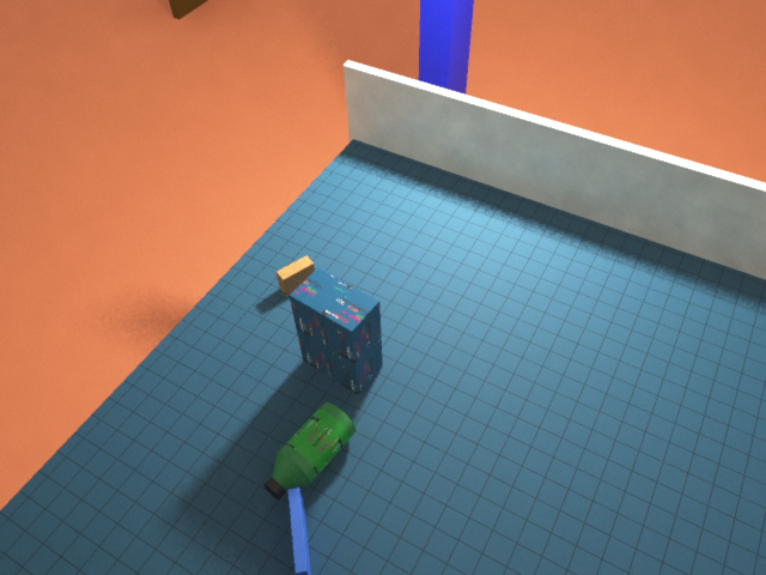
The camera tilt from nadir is 40 deg.
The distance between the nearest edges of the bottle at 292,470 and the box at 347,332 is 0.059 metres.
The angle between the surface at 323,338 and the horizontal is 90 deg.
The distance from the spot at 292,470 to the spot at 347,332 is 0.203 metres.
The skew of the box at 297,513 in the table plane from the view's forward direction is 9 deg.
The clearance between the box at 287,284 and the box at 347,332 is 0.114 metres.
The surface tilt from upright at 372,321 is 0 deg.
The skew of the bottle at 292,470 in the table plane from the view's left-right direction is 52 deg.
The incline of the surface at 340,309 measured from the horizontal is 0 deg.
